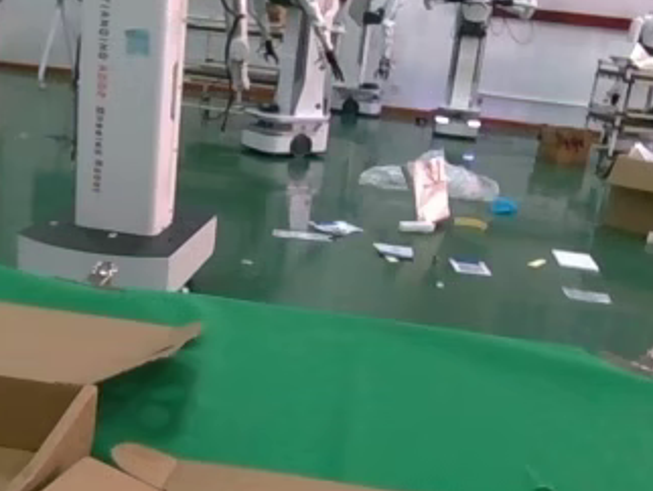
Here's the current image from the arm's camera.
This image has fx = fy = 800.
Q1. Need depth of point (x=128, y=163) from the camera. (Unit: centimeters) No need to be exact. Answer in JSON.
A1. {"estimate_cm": 256}

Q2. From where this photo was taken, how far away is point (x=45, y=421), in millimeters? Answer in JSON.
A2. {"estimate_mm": 483}

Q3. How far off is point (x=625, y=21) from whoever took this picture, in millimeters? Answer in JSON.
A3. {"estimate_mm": 6500}

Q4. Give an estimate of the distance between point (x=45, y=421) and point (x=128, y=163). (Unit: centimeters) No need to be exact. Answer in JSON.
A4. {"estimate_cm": 216}

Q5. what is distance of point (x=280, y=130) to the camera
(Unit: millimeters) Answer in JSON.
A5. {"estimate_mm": 5676}

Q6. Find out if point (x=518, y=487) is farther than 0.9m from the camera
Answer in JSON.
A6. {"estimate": false}

